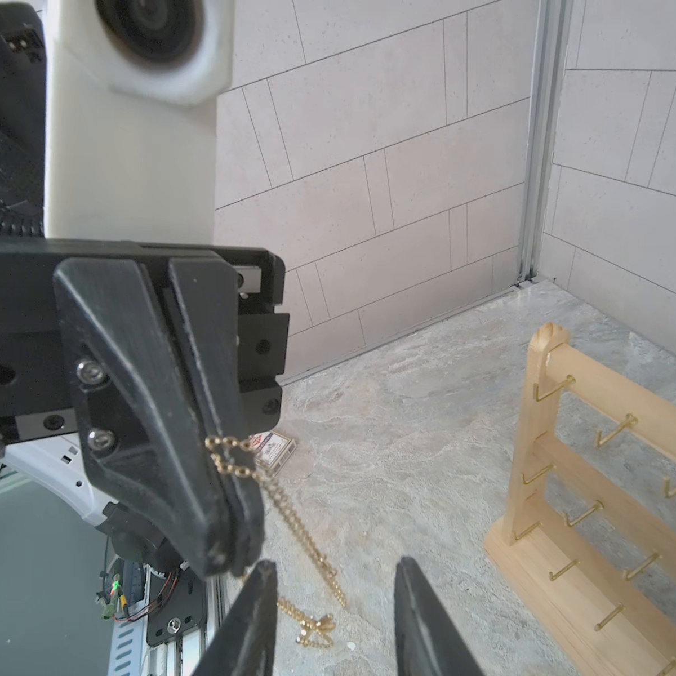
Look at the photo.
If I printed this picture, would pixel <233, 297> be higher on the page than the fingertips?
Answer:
Yes
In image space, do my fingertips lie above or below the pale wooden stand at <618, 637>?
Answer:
Above
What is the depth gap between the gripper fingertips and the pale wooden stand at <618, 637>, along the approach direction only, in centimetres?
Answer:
12
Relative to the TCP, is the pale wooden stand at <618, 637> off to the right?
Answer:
Yes
